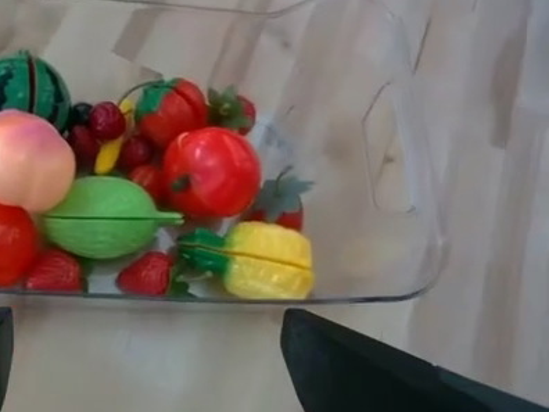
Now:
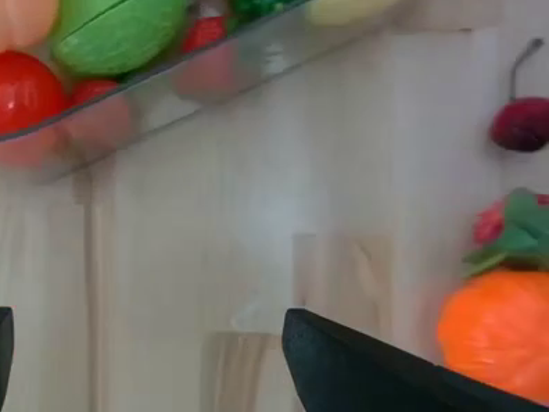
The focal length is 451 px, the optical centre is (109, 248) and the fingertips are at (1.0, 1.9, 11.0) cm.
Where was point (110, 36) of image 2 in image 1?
[92, 235]
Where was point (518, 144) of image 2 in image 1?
out of view
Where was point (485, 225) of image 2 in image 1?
out of view
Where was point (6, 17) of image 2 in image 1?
[28, 191]
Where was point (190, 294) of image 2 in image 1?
out of view
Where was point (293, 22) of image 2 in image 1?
[215, 285]
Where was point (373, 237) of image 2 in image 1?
out of view
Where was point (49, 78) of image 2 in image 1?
[30, 235]
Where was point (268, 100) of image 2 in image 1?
[177, 325]
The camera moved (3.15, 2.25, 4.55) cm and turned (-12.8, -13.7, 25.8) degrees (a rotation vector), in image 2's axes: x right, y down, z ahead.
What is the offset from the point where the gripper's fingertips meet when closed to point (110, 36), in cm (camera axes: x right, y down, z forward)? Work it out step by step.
In image 1: (92, 235)
Lens distortion: small
Corrected for the turn = (92, 235) rotated by (12.8, 13.7, -25.8) degrees = (171, 118)
Parallax in y = 118 - 36 = 82 px
Pixels from centre = 118 - 248 = -130 px
Depth = (focal length * move down - pixels from centre * move ahead) / parallax = (451 * 2.25 - (-130) * 4.55) / 82 = (1014.75 - (-591.5)) / 82 = 1606.25 / 82 = 19.6 cm
Right of the camera = (x - centre x) * depth / focal length = (110 - 109) * 19.6 / 451 = 0.0 cm
Down from the camera = (y - centre y) * depth / focal length = (36 - 248) * 19.6 / 451 = -9.2 cm
From the fingertips = (right, down, depth) - fingertips = (0.0, -9.2, 19.6) - (1.0, 1.9, 11.0) = (-1.0, -11.1, 8.6) cm
If I closed now, would that point be between the fingertips? no
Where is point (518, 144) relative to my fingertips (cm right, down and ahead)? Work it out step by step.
In image 1: out of view, so can't triangulate
Depth ~ 18.4 cm
Right of the camera ~ 17.0 cm
Down from the camera ~ -4.3 cm
From the fingertips = (right, down, depth) - fingertips = (17.0, -4.3, 18.4) - (1.0, 1.9, 11.0) = (16.0, -6.2, 7.4) cm
If I closed now, would that point be between the fingertips? no
